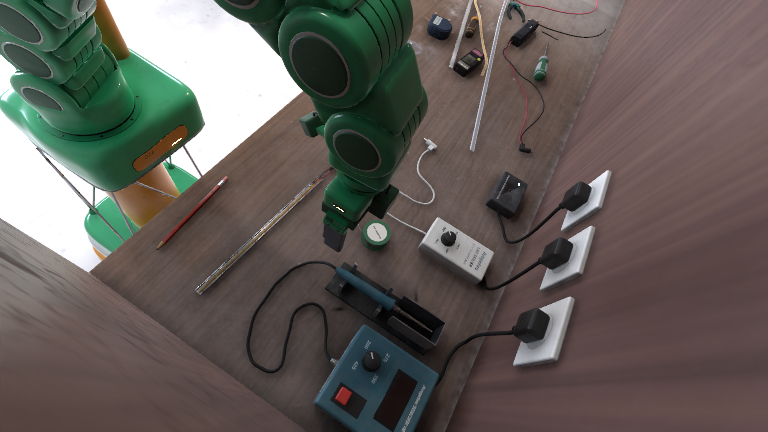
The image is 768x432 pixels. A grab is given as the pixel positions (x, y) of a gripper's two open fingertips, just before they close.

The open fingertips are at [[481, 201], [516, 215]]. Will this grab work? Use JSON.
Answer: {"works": true}

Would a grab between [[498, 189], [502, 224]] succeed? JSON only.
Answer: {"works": false, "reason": "too_narrow"}

